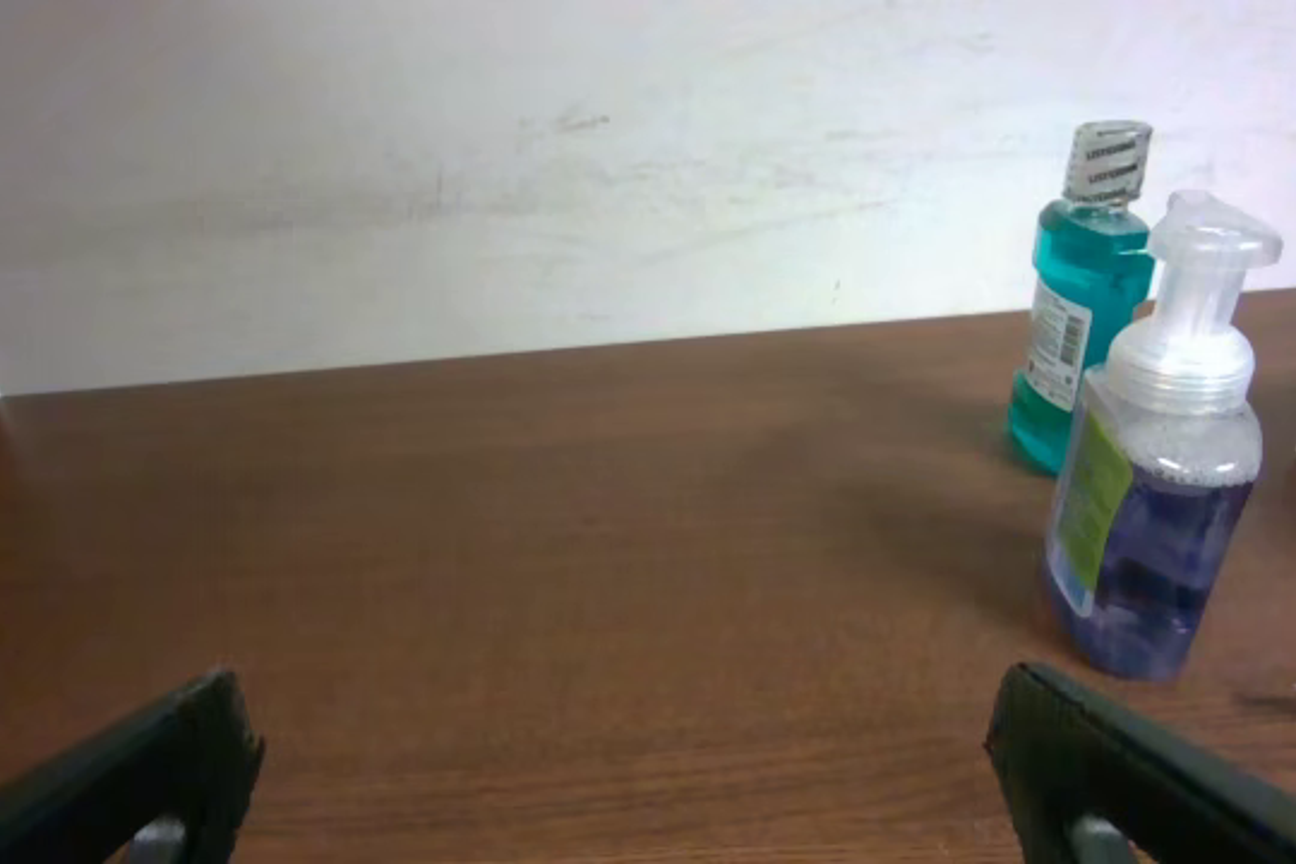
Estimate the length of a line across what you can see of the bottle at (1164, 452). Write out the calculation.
Real size ≈ 17.6 cm
Edges: (1110, 670), (1226, 205)
Apparent size = √((1226 − 1110)² + (670 − 205)²) = 479 px
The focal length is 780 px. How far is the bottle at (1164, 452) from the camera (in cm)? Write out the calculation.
Depth = focal length × real size / apparent size = 780 × 17.6 / 479 = 28.7 cm
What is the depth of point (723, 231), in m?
0.587
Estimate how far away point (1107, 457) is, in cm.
28.3
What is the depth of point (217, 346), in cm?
63.3
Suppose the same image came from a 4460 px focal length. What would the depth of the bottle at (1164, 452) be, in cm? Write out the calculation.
Depth = focal length × real size / apparent size = 4460 × 17.6 / 479 = 163.9 cm
